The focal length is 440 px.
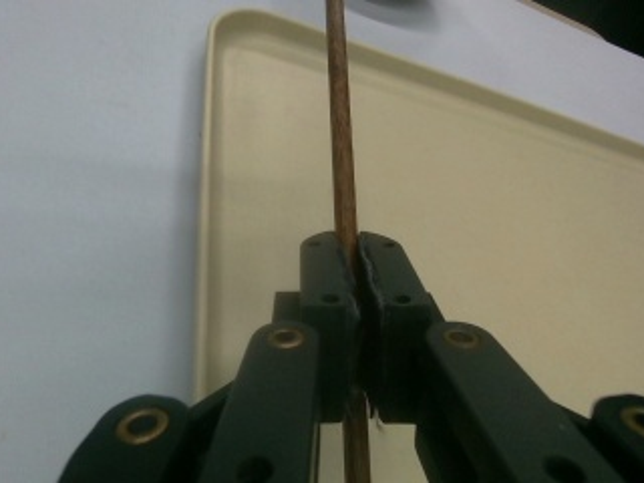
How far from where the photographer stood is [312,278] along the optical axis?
3.44 inches

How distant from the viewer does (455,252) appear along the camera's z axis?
8.02 inches

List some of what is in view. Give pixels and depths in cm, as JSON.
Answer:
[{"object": "chopstick", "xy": [341, 121], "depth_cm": 12.8}]

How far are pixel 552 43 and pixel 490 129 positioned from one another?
24.6cm

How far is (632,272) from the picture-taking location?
0.864 feet

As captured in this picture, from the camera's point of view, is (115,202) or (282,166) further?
(282,166)

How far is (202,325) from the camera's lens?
0.127m

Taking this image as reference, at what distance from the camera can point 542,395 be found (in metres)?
0.059

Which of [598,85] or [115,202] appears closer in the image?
[115,202]

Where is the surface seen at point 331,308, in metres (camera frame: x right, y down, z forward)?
(0.001, 0.012, 0.077)

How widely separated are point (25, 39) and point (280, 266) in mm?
137

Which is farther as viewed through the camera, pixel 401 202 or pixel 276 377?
pixel 401 202

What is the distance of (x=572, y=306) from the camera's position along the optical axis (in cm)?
22.0

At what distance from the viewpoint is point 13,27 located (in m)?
0.169

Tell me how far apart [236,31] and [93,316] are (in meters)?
0.158

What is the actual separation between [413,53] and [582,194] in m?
0.147

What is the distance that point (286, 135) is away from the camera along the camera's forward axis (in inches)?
7.74

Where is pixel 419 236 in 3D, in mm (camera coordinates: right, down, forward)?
(44, -2, 199)
